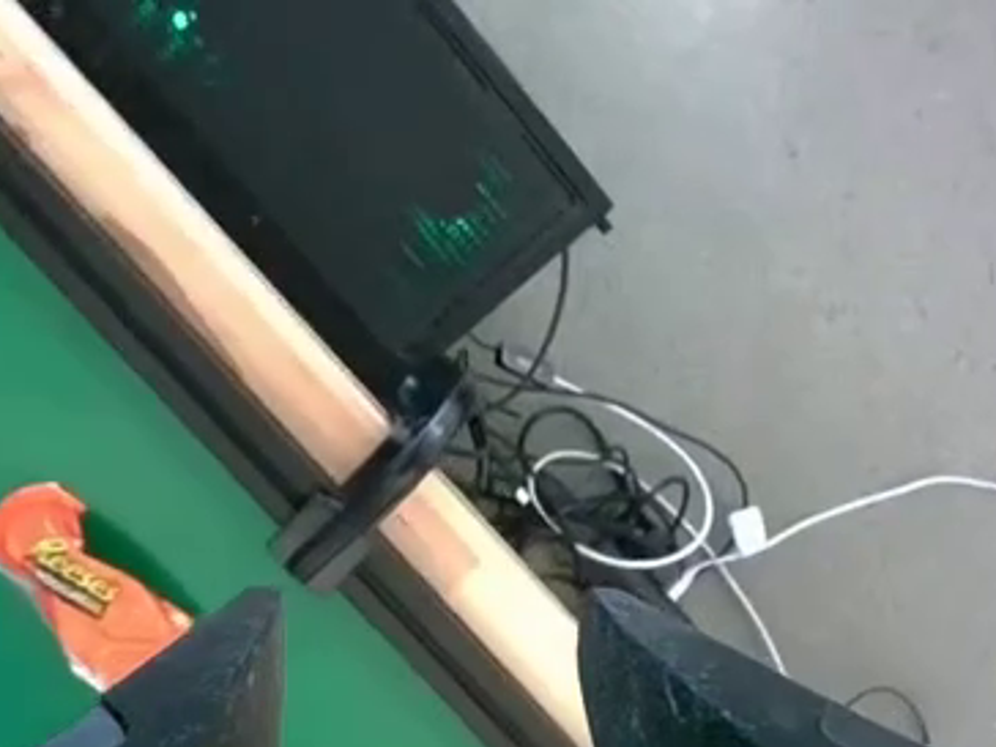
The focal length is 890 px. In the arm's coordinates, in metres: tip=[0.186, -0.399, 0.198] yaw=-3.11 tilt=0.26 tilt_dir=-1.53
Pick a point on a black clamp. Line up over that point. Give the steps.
Black clamp: pixel (324, 537)
Where the gripper would land: (404, 502)
Offset right in the image ≈ -0.024 m
Offset up in the image ≈ -0.012 m
Image right, in the arm's axes = (cos(yaw), sin(yaw)) = (cos(-3.11), sin(-3.11)) = (-1.000, -0.032)
Image up, in the arm's axes = (-sin(yaw), cos(yaw)) = (0.032, -1.000)
Move = offset right × image right + offset up × image up = -0.024 × (-1.000, -0.032) + (-0.012) × (0.032, -1.000) = (0.024, 0.013) m
Goal = tip + move = (0.186, -0.399) + (0.024, 0.013) = (0.210, -0.386) m
Distance to move = √(0.024² + 0.013²) = 0.027 m
Lined up before the move (within 0.02 m)? 0.027 ≥ 0.02, so no
